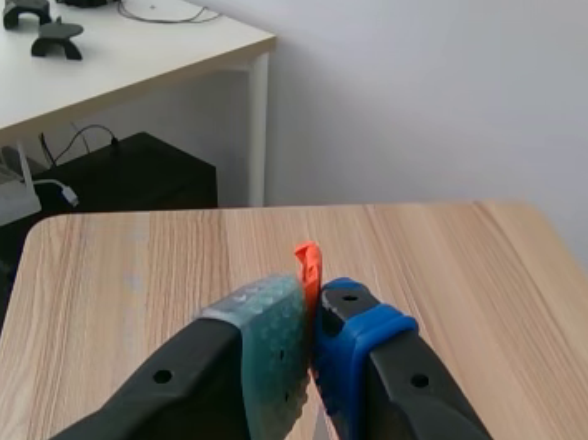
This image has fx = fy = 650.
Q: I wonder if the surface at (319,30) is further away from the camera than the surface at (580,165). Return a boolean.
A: true
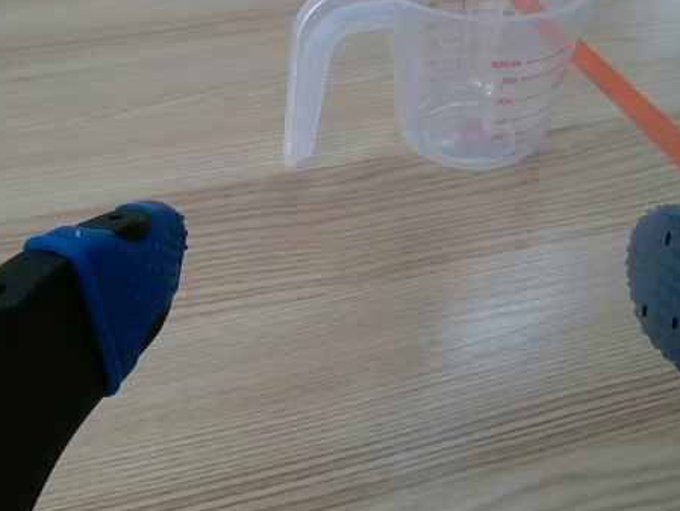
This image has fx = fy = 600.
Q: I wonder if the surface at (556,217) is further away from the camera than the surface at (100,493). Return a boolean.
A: true
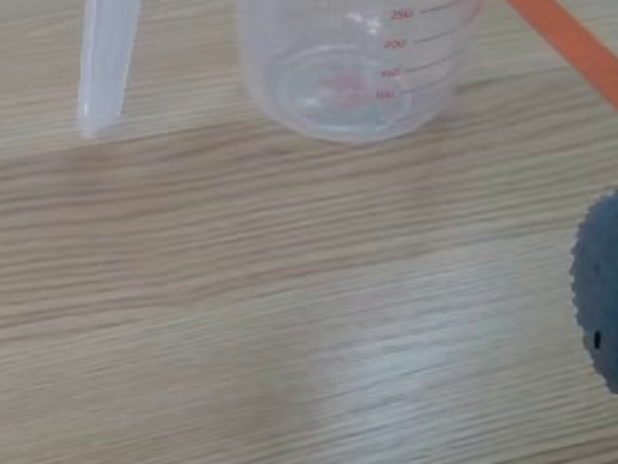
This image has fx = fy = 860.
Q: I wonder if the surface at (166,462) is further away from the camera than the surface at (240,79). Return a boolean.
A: false
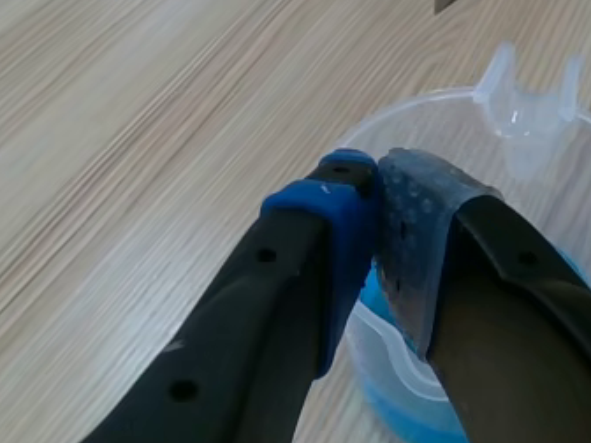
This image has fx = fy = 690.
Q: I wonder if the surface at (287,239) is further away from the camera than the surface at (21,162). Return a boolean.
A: false
